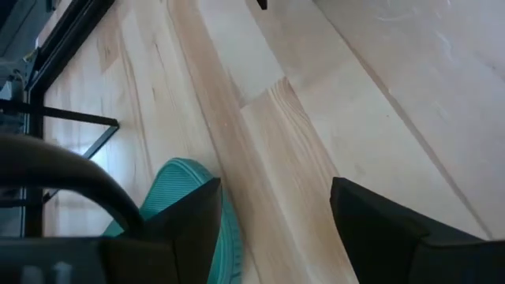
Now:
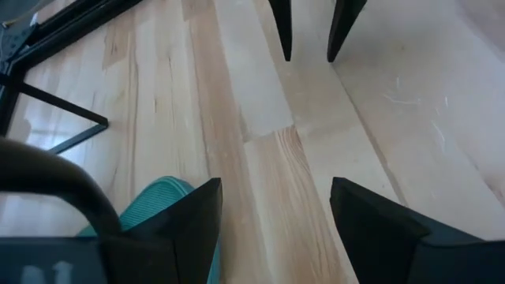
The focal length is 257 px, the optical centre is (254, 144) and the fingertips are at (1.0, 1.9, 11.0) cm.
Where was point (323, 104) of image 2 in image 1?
[311, 46]
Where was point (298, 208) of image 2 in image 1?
[305, 161]
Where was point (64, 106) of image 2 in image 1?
[79, 118]
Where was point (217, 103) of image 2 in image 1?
[208, 76]
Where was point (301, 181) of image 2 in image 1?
[303, 132]
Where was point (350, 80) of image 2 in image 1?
[335, 12]
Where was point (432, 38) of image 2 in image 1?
out of view
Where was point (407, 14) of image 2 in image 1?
out of view
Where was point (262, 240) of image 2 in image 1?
[275, 200]
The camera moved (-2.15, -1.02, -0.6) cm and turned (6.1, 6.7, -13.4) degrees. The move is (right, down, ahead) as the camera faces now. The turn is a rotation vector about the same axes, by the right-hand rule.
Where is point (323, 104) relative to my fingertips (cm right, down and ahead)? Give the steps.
Match in image 1: (311, 46)
Lens distortion: small
Corrected for the turn = (311, 46) rotated by (-6.1, -6.7, 13.4) degrees = (296, 89)
Disparity in x = 296 - 323 = -27 px
Pixels from centre = 296 - 254 = 42 px
Depth = (focal length × move right - pixels from centre × move ahead) / disparity = (257 × (-2.15) - 42 × (-0.6)) / (-27) = (-552.55 - (-25.2)) / (-27) = -527.35 / (-27) = 19.5 cm
Right of the camera = (x - centre x) × depth / focal length = (323 - 254) × 19.5 / 257 = 5.2 cm
Down from the camera = (y - centre y) × depth / focal length = (104 - 144) × 19.5 / 257 = -3.0 cm
From the fingertips = (right, down, depth) - fingertips = (5.2, -3.0, 19.5) - (1.0, 1.9, 11.0) = (4.2, -4.9, 8.5) cm
If I closed now, would that point be between the fingertips? no
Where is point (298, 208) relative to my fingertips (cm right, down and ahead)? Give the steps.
Match in image 1: (305, 161)
Lens distortion: small
Corrected for the turn = (305, 161) rotated by (-6.1, -6.7, 13.4) degrees = (267, 196)
Disparity in x = 267 - 298 = -31 px
Pixels from centre = 267 - 254 = 13 px
Depth = (focal length × move right - pixels from centre × move ahead) / disparity = (257 × (-2.15) - 13 × (-0.6)) / (-31) = (-552.55 - (-7.8)) / (-31) = -544.75 / (-31) = 17.6 cm
Right of the camera = (x - centre x) × depth / focal length = (298 - 254) × 17.6 / 257 = 3.0 cm
Down from the camera = (y - centre y) × depth / focal length = (208 - 144) × 17.6 / 257 = 4.4 cm
From the fingertips = (right, down, depth) - fingertips = (3.0, 4.4, 17.6) - (1.0, 1.9, 11.0) = (2.0, 2.5, 6.6) cm
If I closed now, would that point be between the fingertips? no
